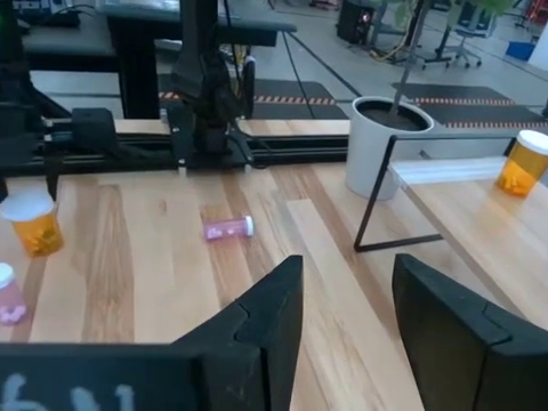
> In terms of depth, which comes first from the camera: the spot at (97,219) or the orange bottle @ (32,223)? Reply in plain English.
Should be the orange bottle @ (32,223).
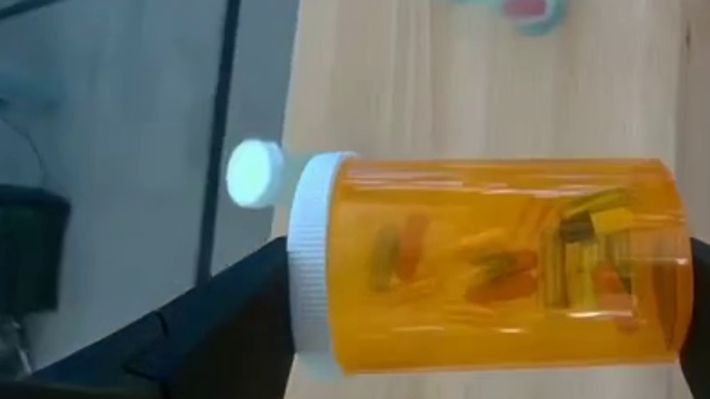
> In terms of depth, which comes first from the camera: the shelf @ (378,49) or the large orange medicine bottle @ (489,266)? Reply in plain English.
Should be the large orange medicine bottle.
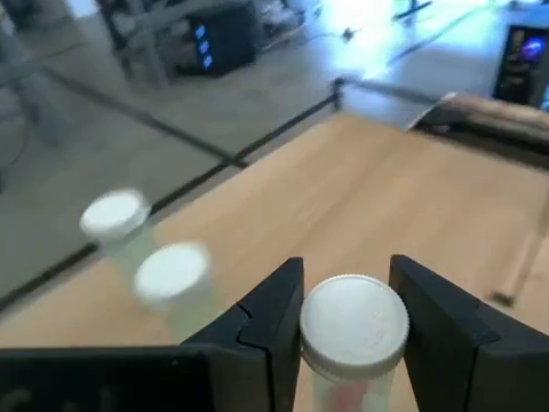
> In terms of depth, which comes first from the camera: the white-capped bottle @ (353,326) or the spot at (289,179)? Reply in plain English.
Should be the white-capped bottle @ (353,326).
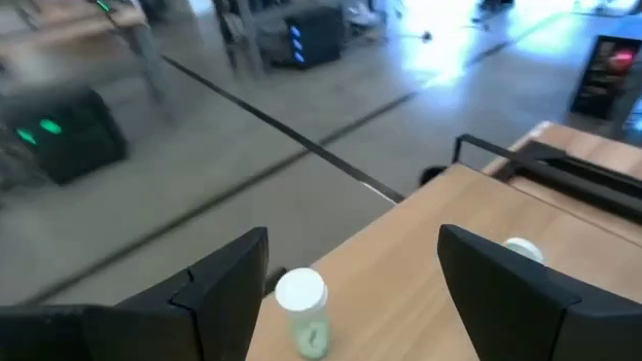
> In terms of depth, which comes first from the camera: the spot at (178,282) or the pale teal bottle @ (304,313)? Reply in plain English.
Should be the spot at (178,282).
